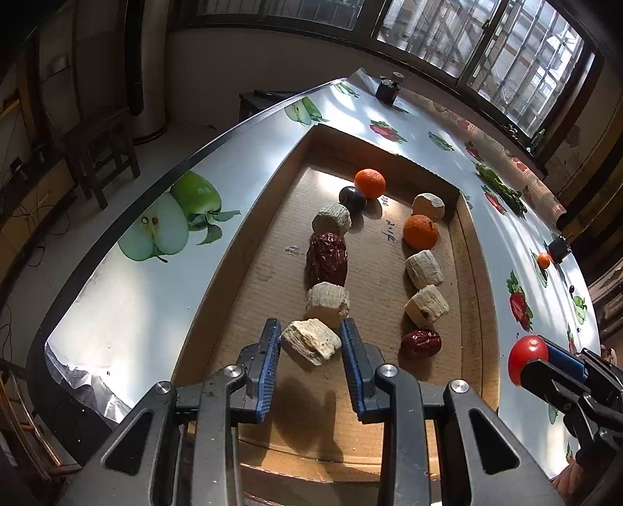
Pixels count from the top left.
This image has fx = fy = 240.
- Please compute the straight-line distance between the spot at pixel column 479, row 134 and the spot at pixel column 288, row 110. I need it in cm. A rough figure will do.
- It's about 62 centimetres.
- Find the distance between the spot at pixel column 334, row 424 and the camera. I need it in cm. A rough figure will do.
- 12 centimetres.
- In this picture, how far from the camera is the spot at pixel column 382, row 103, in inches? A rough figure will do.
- Roughly 20 inches from the viewpoint.
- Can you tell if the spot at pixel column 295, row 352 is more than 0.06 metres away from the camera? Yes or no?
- Yes
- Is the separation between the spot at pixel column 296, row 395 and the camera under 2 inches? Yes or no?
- No
